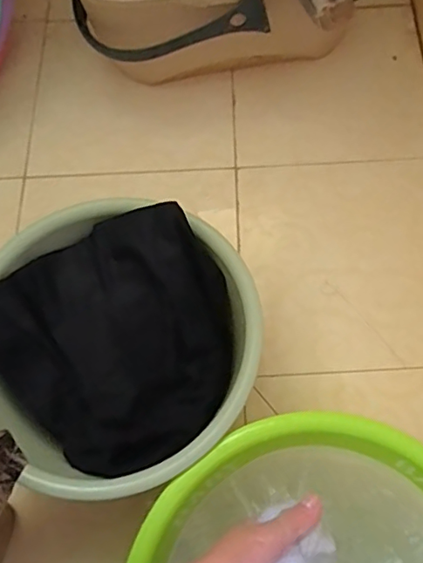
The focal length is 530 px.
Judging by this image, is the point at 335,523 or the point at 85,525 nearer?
the point at 335,523

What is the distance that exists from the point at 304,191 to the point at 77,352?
0.37 meters

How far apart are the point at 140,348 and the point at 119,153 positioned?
326 millimetres

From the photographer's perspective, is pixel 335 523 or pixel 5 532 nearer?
pixel 335 523

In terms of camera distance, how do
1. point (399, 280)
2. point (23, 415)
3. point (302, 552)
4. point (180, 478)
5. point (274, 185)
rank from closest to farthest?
point (302, 552) < point (180, 478) < point (23, 415) < point (399, 280) < point (274, 185)

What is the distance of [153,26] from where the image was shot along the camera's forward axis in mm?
664

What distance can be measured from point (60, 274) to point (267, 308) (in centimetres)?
24.7

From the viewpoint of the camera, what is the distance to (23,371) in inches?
22.43

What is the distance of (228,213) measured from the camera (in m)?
0.73

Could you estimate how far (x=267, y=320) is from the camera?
0.66 meters

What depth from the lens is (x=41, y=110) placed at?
2.663 feet

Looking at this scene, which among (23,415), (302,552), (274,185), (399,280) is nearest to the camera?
(302,552)

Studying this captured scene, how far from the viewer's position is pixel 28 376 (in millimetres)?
571

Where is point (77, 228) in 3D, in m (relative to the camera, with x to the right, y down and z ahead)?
(-0.149, -0.060, 0.613)

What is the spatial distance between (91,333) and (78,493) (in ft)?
0.53

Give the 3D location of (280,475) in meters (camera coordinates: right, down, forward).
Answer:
(0.071, 0.198, 0.540)

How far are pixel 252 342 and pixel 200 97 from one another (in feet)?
1.44

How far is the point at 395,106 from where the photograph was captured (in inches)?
29.82

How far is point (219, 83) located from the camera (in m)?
0.80

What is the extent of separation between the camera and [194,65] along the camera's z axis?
31.15 inches

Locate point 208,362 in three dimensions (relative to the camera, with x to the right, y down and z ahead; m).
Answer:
(-0.002, 0.085, 0.568)

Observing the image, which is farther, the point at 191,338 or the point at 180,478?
the point at 191,338

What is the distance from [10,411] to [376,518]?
1.258 feet
